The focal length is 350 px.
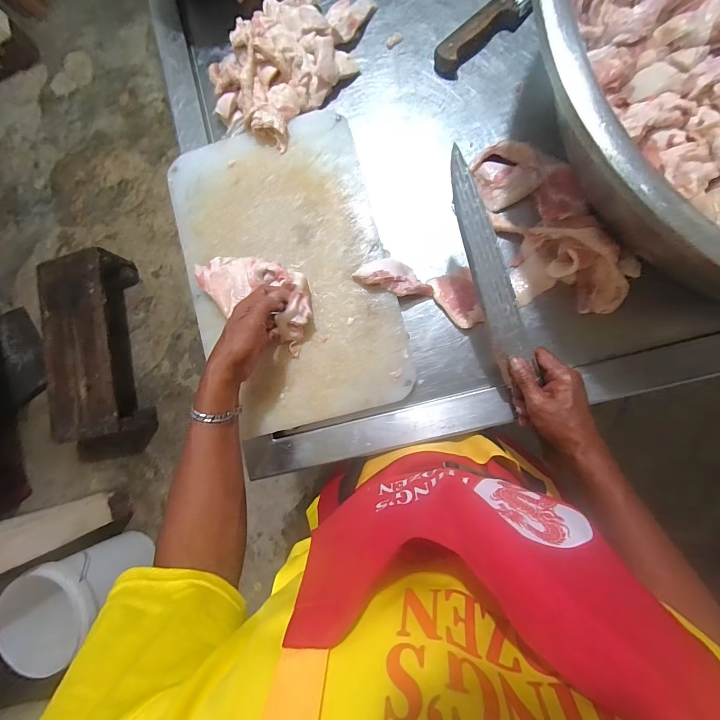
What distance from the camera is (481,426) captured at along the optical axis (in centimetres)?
48.7

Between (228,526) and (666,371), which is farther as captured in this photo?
(666,371)

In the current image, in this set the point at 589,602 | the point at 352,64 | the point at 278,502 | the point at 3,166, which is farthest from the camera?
the point at 3,166

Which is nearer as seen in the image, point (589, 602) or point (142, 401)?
point (589, 602)

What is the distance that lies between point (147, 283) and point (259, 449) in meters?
1.354

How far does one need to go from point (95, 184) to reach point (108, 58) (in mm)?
570

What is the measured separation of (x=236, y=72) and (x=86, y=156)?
157.5 centimetres

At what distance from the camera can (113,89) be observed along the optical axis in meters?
1.631

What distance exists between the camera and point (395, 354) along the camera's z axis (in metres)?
0.504

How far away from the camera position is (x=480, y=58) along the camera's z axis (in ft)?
1.781

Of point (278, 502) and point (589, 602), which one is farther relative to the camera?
point (278, 502)

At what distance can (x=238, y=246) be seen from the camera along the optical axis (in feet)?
1.737

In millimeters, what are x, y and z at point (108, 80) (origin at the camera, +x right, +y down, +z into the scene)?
(-1194, -1318, 1626)

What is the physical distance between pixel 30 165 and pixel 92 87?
0.468 meters

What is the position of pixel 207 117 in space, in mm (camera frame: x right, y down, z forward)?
(-259, -411, 587)

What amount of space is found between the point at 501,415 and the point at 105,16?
236.7 cm

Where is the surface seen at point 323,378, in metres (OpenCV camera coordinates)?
(-0.055, 0.028, 0.506)

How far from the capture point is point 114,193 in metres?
1.595

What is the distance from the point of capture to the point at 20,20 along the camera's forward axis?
155.8cm

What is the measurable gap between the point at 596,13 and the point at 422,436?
1.979ft

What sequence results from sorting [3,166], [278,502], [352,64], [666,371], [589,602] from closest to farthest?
[589,602] → [666,371] → [352,64] → [278,502] → [3,166]

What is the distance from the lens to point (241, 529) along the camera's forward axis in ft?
1.224

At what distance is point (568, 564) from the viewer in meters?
0.224
